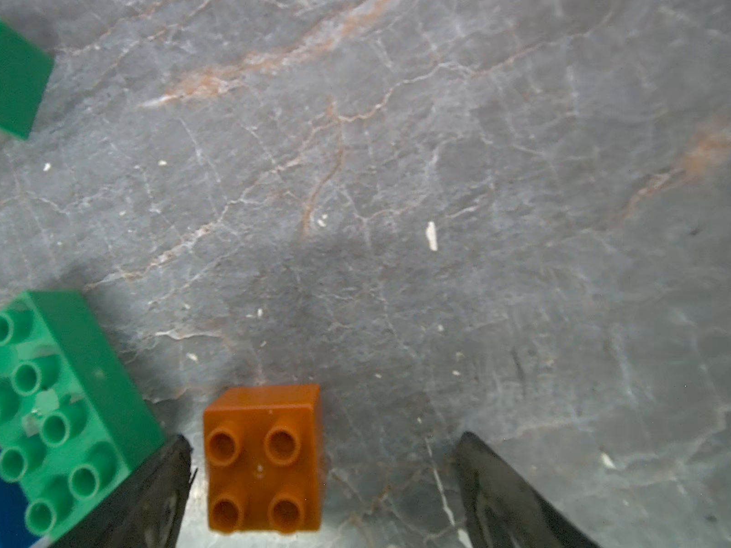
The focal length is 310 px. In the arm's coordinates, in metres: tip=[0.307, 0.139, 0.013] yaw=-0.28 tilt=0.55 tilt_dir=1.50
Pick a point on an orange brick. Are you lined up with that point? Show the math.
Orange brick: at (263, 455)
Spot straight below the gripper: (325, 447)
Offset right in the picture ≈ -0.015 m
Offset up in the picture ≈ 0.003 m
Picture right, in the arm's axes = (cos(yaw), sin(yaw)) = (cos(-0.28), sin(-0.28)) = (0.961, -0.276)
Picture up, in the arm's axes = (-sin(yaw), cos(yaw)) = (0.276, 0.961)
Move = offset right × picture right + offset up × picture up = -0.015 × (0.961, -0.276) + 0.003 × (0.276, 0.961) = (-0.014, 0.007) m
New position = tip + move = (0.307, 0.139) + (-0.014, 0.007) = (0.293, 0.146) m
Length of the move = √((-0.014)² + 0.007²) = 0.016 m
Lined up (within 0.02 m)? 0.016 < 0.02, so yes
